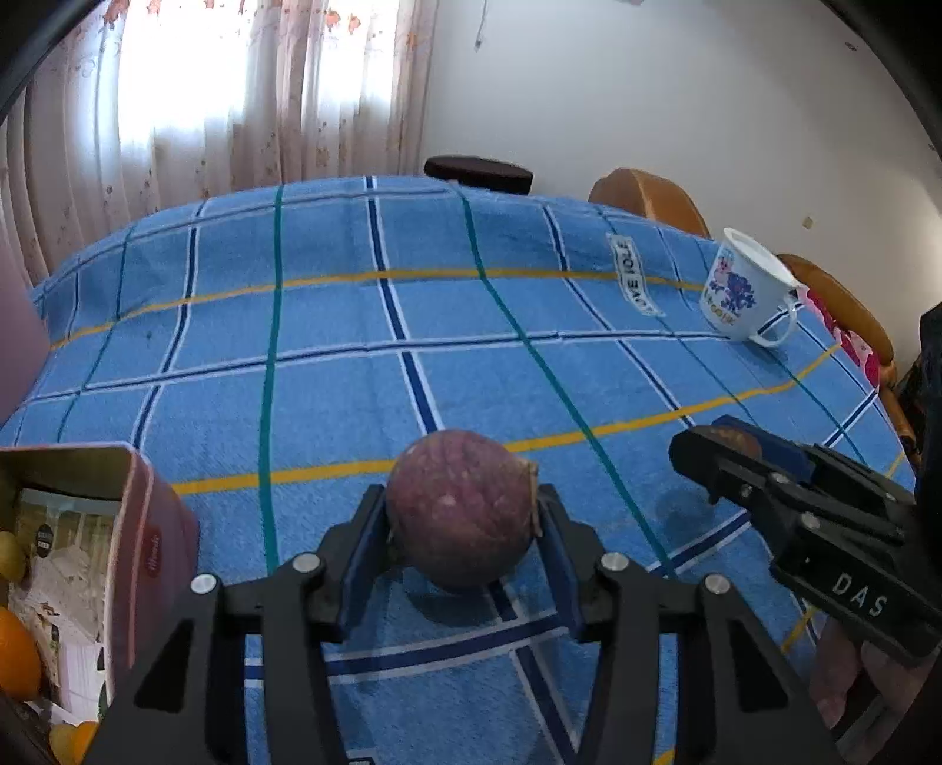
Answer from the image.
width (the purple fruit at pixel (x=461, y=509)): 4.4cm
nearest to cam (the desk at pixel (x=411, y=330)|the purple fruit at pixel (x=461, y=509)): The purple fruit
